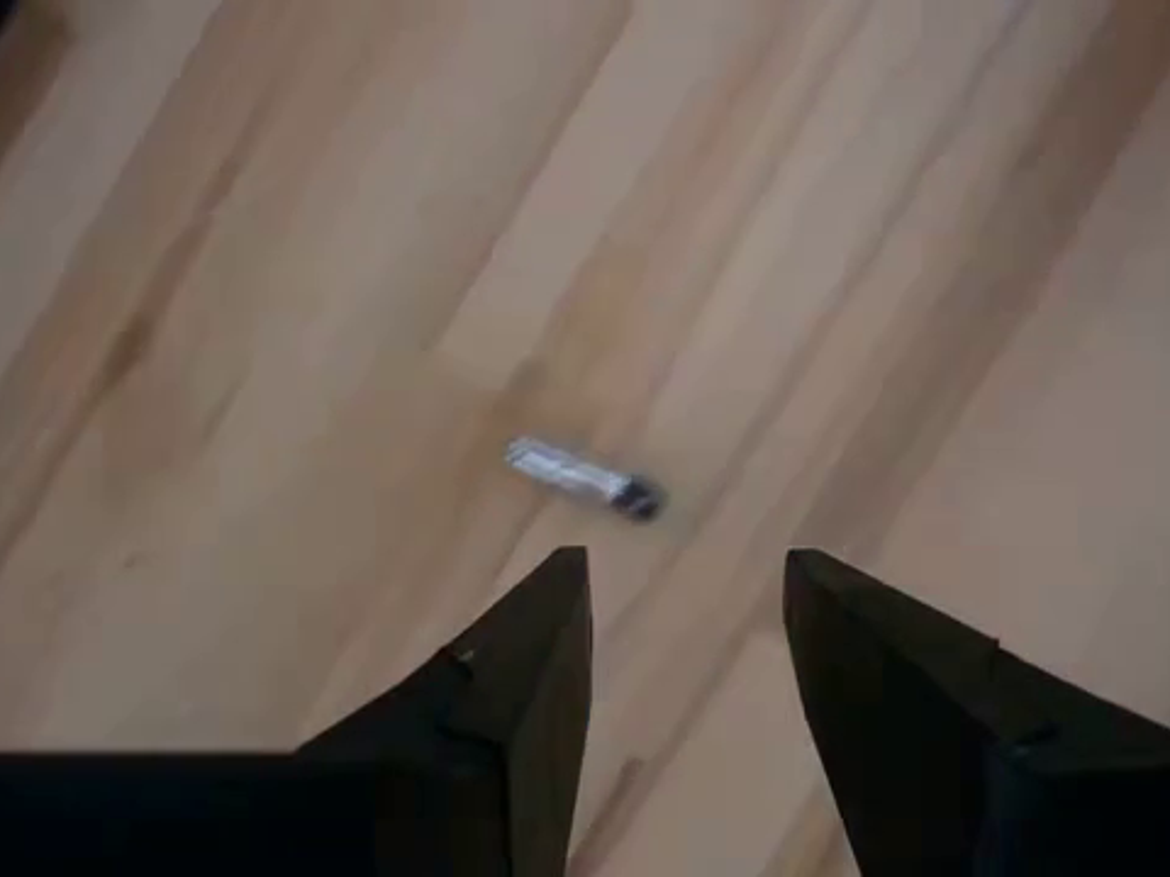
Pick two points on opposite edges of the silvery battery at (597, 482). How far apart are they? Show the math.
True size ≈ 4.6 cm
Opposite edges: (507, 447), (661, 507)
Apparent size = √((661 − 507)² + (507 − 447)²) = 165 px
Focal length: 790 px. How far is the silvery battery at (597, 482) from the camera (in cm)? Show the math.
Distance = focal length × true size / apparent size = 790 × 4.6 / 165 = 22.0 cm
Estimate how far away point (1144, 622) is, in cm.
24.3
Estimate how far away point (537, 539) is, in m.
0.219
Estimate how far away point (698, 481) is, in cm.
22.4
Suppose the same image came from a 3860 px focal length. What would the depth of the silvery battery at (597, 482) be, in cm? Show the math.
Distance = focal length × true size / apparent size = 3860 × 4.6 / 165 = 107.6 cm
